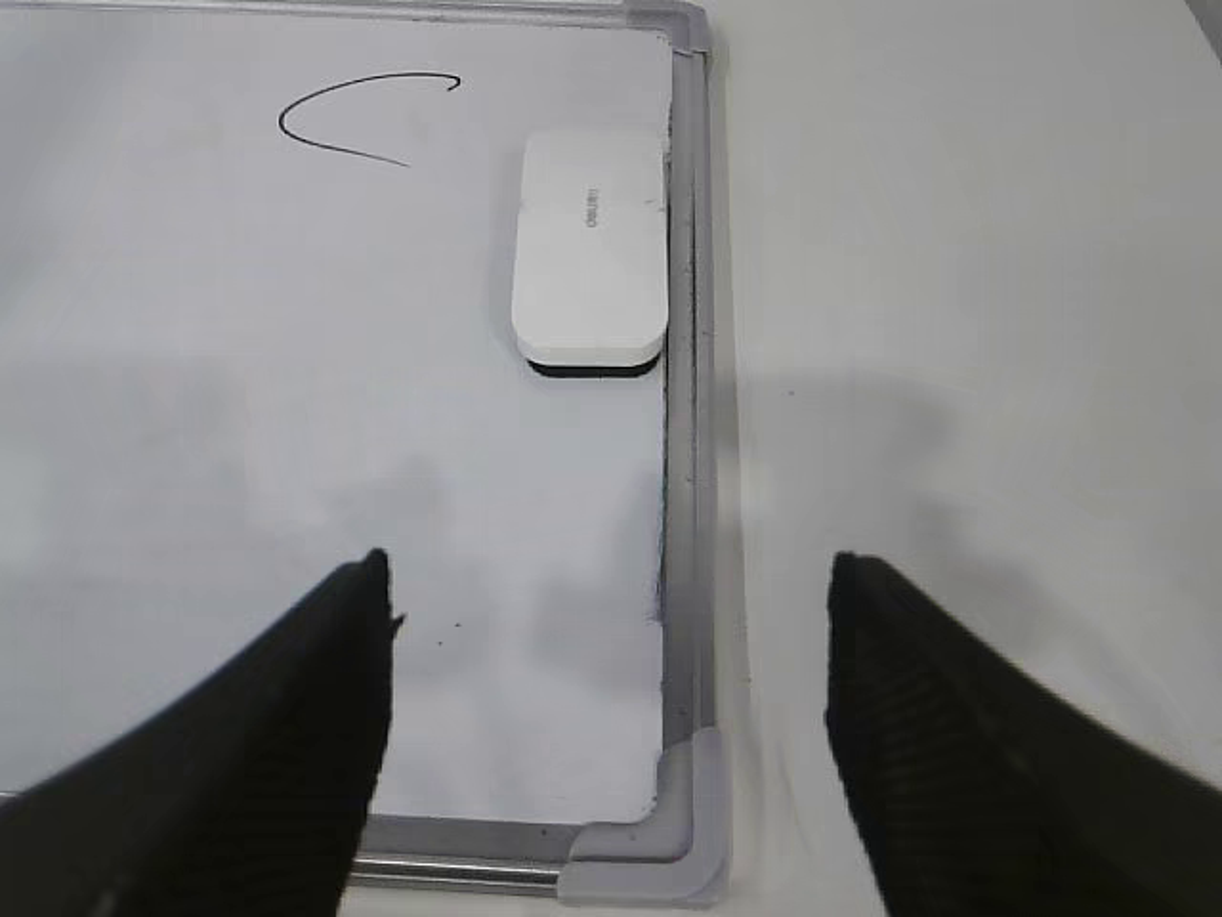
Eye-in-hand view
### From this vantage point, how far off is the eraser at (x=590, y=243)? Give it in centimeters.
40.8 centimeters

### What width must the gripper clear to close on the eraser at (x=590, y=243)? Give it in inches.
2.6 inches

